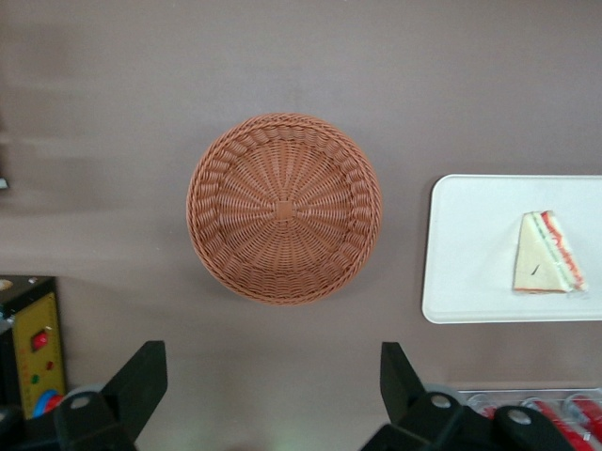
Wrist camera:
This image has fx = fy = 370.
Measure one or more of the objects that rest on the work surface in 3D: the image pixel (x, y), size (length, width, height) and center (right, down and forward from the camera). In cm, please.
brown wicker basket: [283, 209]; [28.4, 28.3, 5.7]; [-2.6, -2.2, 57.5] cm

